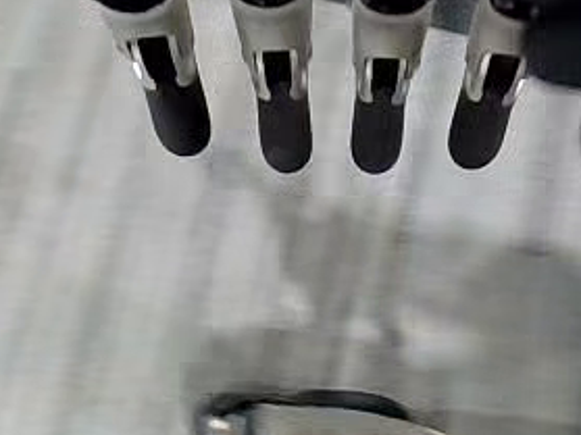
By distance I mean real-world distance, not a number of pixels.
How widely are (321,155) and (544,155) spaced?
21.3 centimetres

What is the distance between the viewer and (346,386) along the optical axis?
54.8 cm

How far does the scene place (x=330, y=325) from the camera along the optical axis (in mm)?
567

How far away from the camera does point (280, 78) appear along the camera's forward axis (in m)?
0.17

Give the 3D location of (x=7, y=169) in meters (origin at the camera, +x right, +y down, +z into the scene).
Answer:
(-0.260, -0.041, 0.636)

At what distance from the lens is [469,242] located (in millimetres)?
578

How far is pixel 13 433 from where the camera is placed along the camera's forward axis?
571 mm

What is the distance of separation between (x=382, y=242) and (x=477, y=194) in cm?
10.2

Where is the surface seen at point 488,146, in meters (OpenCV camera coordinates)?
(0.064, -0.023, 0.202)

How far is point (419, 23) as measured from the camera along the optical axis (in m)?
0.16

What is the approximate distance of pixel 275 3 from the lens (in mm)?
146

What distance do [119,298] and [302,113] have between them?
1.512 feet

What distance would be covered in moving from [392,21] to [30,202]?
54.4 cm

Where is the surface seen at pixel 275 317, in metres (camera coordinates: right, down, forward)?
(-0.012, 0.091, 0.574)

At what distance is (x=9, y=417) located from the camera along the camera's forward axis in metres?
0.58

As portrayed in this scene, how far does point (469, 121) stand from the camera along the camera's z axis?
195 mm
